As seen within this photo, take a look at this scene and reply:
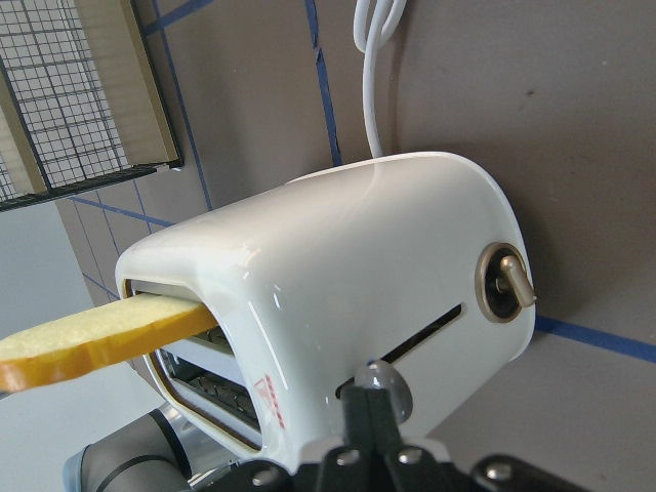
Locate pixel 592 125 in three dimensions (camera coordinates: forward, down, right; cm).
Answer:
(21.6, -5.4, 11.8)

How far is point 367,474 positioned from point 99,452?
64.4cm

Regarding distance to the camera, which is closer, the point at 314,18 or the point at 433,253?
the point at 433,253

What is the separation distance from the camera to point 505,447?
331 millimetres

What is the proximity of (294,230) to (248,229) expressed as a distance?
2.3 cm

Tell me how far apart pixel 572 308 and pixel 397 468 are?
0.611 feet

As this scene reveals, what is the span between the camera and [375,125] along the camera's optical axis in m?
0.30

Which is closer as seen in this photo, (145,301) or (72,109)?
(145,301)

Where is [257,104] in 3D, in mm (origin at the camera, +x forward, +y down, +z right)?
(409, -120, -66)

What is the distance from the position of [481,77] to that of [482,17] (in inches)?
1.12

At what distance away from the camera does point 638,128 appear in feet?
0.67

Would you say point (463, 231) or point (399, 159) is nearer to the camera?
point (463, 231)

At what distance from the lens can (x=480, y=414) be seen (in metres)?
0.34

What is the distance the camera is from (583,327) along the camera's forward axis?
0.25 m

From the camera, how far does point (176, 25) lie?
0.47 metres

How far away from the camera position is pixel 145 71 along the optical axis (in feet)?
1.74

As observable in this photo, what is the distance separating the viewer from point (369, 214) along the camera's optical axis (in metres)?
0.21

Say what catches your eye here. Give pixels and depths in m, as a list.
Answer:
- side lever knob (381,382): 0.164 m
